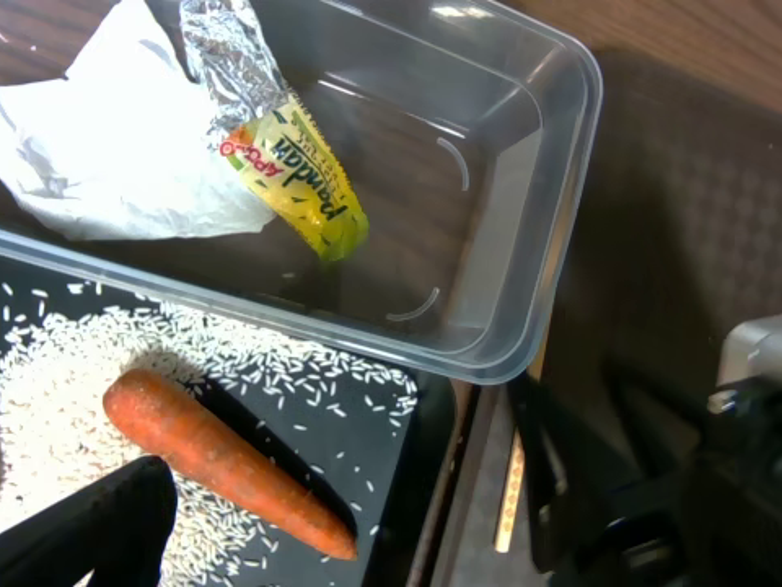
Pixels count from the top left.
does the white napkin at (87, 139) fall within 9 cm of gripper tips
No.
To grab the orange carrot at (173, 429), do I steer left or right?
Left.
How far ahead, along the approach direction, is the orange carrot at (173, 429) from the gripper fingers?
Around 10.3 cm.
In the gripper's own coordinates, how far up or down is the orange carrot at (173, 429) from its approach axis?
7.6 cm down.
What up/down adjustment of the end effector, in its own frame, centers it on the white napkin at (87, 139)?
3.2 cm up.
